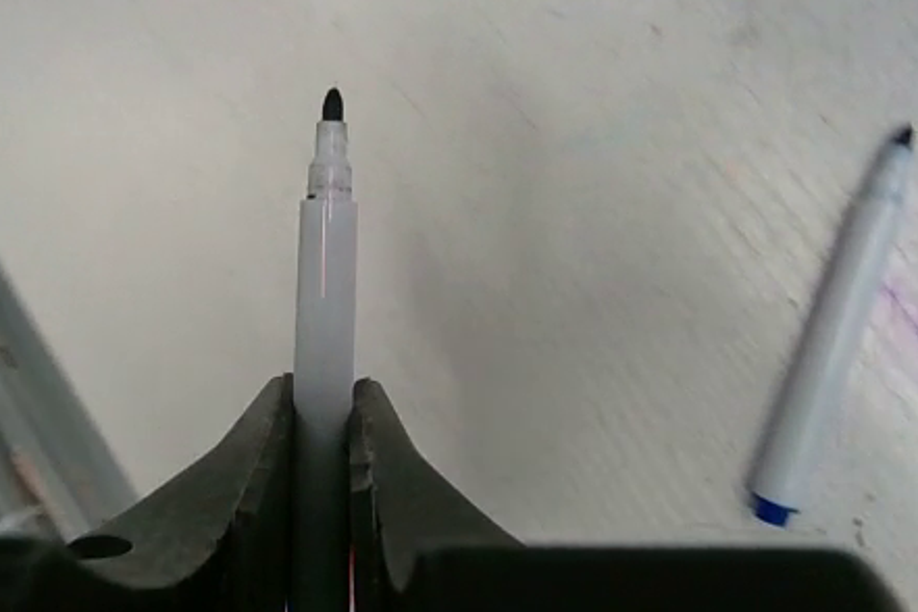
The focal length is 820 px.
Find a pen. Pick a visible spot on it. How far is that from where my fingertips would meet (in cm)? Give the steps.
Where the fingertips would meet: at (326, 400), depth ~ 14.9 cm
Pen: at (833, 329), depth ~ 17.6 cm
Forward = object depth - fingertip depth = 17.6 - 14.9 = 2.7 cm
Right of the fingertips ~ 10.9 cm
Down from the fingertips ~ -1.2 cm
Distance = sqrt(forward**2 + right**2 + down**2) = sqrt(2.7**2 + 10.9**2 + (-1.2)**2) = 11.3 cm
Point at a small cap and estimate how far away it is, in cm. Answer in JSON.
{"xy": [769, 511], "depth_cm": 17.9}
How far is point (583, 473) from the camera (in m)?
0.20
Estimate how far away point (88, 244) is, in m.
0.25
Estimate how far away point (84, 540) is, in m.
0.08
